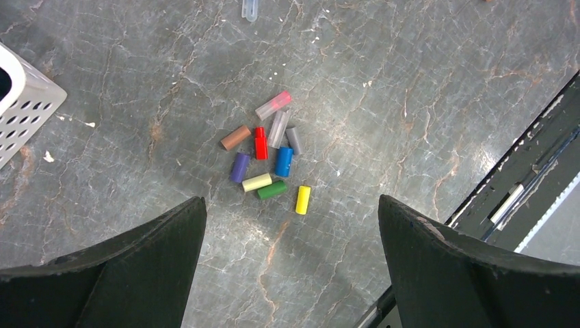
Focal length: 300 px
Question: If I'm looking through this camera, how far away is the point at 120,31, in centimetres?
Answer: 27.3 cm

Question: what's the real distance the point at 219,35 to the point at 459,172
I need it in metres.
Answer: 0.339 m

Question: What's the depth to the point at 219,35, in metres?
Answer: 0.294 m

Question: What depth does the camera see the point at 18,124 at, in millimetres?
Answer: 228 mm

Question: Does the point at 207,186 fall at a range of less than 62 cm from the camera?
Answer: Yes

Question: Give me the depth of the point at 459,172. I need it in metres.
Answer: 0.388 m

